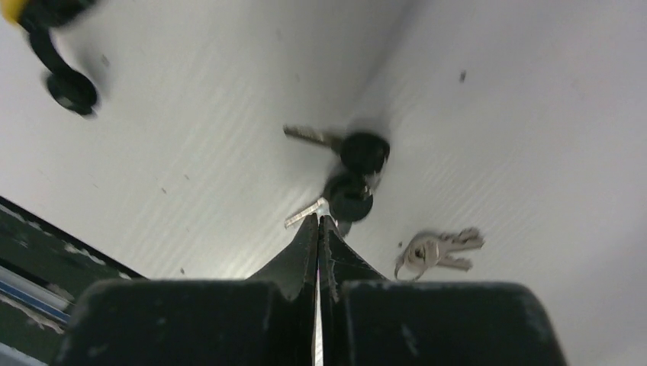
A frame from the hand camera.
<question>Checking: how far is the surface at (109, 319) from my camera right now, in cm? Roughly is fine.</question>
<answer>Approximately 3 centimeters.</answer>
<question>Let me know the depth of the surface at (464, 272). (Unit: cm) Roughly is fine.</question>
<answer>Approximately 20 centimeters.</answer>
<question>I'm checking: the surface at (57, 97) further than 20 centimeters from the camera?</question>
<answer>Nope.</answer>
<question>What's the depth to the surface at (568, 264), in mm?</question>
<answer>Approximately 189 millimeters.</answer>
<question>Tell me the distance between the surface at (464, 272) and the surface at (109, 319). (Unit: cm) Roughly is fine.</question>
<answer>Approximately 20 centimeters.</answer>
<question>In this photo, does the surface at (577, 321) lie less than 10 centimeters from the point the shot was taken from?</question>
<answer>Nope.</answer>
